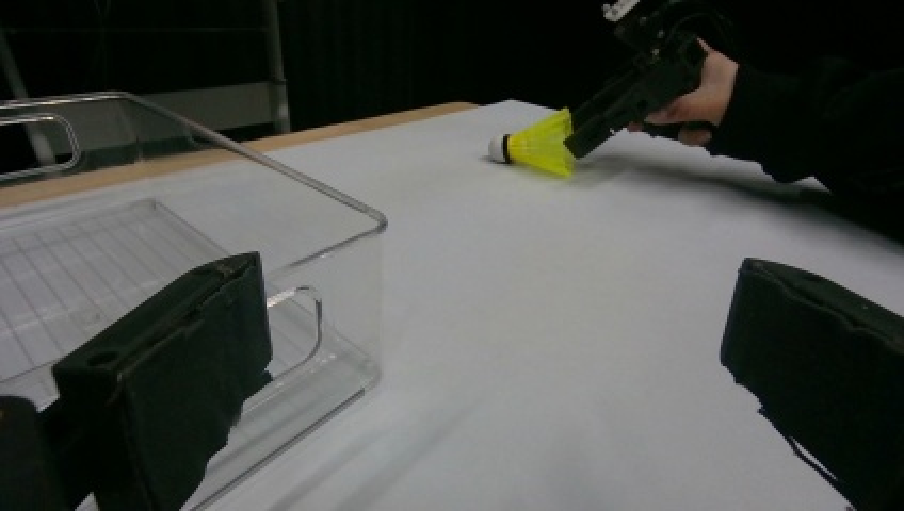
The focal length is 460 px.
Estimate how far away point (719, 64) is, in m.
0.401
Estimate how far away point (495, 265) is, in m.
0.300
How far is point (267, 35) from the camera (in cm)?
177.2
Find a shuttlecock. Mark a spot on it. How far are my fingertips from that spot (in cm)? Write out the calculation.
Where the fingertips would meet: pixel (491, 286), depth ≈ 11.4 cm
Shuttlecock: pixel (536, 147), depth ≈ 44.5 cm
Ahead = object depth - fingertip depth = 44.5 - 11.4 = 33.1 cm
Right of the fingertips ≈ 7.1 cm
Down from the fingertips ≈ -11.1 cm
Total distance = √(ahead² + right² + down²) = √(33.1² + 7.1² + (-11.1)²) = 35.6 cm
